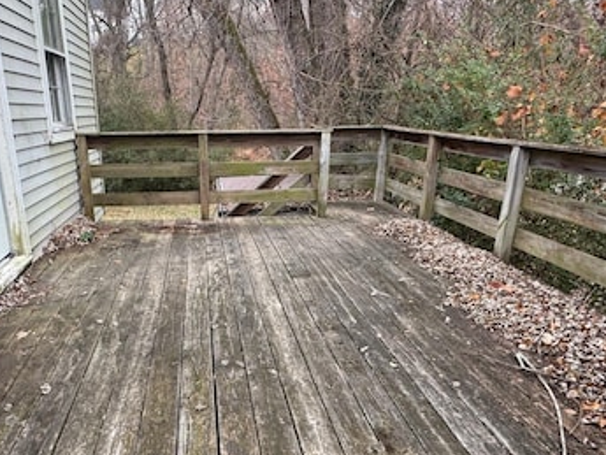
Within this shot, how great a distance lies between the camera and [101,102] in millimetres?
8733

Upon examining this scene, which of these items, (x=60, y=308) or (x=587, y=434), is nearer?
(x=587, y=434)

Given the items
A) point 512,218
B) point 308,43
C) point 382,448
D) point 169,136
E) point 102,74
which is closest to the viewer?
point 382,448

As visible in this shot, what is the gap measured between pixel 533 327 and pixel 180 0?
10.9 metres

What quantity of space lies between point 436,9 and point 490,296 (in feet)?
16.1

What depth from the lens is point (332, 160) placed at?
5.80 meters

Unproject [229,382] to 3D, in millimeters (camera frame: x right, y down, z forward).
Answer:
(-328, 680, 2118)

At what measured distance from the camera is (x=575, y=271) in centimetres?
315

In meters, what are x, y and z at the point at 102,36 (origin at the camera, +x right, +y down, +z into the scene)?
(-4.52, -4.20, 11.37)

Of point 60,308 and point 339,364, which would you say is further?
point 60,308

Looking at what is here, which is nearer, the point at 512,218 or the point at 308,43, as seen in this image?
the point at 512,218

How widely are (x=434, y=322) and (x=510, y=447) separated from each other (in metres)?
1.08

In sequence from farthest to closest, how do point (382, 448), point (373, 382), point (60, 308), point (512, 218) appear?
point (512, 218) → point (60, 308) → point (373, 382) → point (382, 448)

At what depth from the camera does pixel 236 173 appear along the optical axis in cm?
535

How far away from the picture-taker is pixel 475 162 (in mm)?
4890

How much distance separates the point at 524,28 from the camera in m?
5.79

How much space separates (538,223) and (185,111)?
891 cm

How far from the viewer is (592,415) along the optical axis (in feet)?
6.66

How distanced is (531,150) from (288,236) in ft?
6.65

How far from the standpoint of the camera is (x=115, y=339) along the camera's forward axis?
246 centimetres

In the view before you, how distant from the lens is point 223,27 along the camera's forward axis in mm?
7667

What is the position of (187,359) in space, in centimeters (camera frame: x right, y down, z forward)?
(-56, 63, 229)

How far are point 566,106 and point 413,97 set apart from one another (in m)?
2.08
